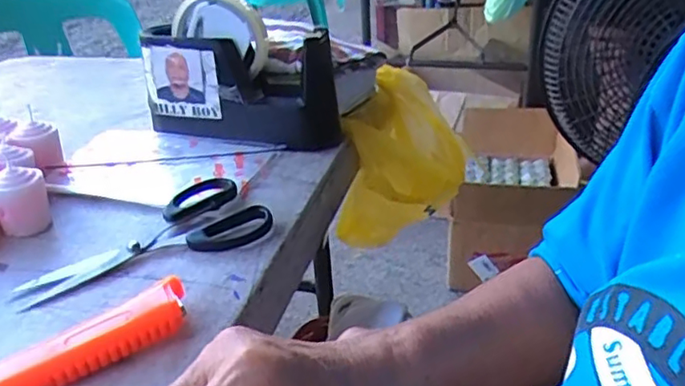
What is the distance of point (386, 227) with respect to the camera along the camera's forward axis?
0.686 metres

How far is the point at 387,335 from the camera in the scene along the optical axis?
0.290 meters

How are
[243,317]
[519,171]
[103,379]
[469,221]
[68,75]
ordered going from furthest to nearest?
[519,171] → [469,221] → [68,75] → [243,317] → [103,379]

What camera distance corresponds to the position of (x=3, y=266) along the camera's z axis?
0.414 meters

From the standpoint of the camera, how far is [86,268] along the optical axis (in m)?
0.399

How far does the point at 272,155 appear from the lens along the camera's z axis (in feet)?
1.780

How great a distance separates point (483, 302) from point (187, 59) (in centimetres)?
35.2

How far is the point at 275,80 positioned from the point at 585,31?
1.881ft

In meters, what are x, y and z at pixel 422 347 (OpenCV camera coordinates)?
(0.038, 0.074, 0.287)

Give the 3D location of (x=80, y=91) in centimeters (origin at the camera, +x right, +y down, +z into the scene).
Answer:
(-34.0, -13.2, 77.5)

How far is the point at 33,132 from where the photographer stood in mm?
516

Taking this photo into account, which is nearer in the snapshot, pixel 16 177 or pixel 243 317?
pixel 243 317

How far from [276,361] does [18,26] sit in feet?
5.179

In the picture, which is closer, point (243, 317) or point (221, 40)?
point (243, 317)

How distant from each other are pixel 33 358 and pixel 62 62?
2.333 ft

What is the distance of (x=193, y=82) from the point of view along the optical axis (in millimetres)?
551

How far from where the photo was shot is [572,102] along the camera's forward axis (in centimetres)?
97.2

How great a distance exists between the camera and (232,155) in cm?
54.3

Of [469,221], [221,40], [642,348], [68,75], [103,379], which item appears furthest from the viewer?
[469,221]

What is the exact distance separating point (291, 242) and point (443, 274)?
1193mm

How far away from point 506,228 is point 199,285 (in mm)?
1101

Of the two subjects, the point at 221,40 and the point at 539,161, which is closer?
the point at 221,40

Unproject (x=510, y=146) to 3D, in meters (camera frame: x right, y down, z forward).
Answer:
(0.465, -0.129, 1.653)
